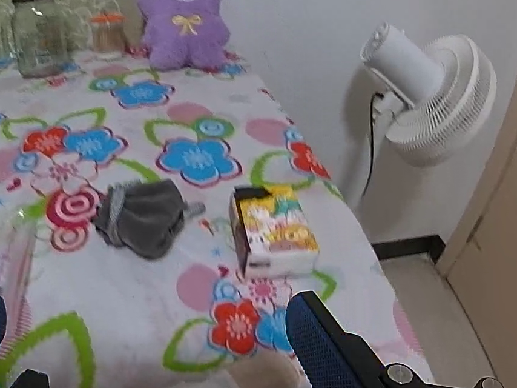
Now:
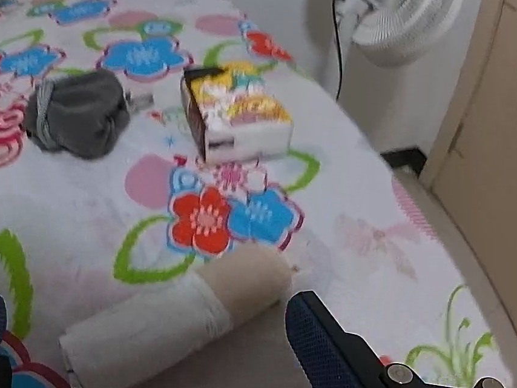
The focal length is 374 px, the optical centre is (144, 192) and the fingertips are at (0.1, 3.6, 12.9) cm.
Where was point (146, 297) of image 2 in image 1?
[187, 384]
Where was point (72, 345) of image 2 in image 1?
out of view
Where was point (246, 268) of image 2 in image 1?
[265, 369]
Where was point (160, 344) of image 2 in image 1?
out of view
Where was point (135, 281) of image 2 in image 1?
[180, 370]
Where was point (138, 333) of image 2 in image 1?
out of view
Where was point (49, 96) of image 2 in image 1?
[122, 203]
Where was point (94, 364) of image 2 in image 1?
out of view
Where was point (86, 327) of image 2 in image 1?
out of view
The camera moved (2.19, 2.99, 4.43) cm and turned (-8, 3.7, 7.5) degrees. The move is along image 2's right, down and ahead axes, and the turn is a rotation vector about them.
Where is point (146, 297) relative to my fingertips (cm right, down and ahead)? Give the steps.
Match in image 1: (187, 384)
Lens distortion: too large to triangulate
Depth ≈ 13.6 cm
Right of the camera = (x - centre x) * depth / focal length = (146 - 144) * 13.6 / 374 = 0.1 cm
Down from the camera = (y - centre y) * depth / focal length = (297 - 192) * 13.6 / 374 = 3.8 cm
Offset = (right, down, depth) - fingertips = (0.1, 3.8, 13.6) - (0.1, 3.6, 12.9) = (0.0, 0.2, 0.7) cm
Between the fingers? maybe
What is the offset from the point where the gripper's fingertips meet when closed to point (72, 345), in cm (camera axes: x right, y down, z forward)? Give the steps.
Match in image 1: out of view, so can't triangulate
Depth ≈ 12.3 cm
Right of the camera ≈ -2.6 cm
Down from the camera ≈ 5.4 cm
Offset = (right, down, depth) - fingertips = (-2.6, 5.4, 12.3) - (0.1, 3.6, 12.9) = (-2.7, 1.8, -0.6) cm
Between the fingers? maybe
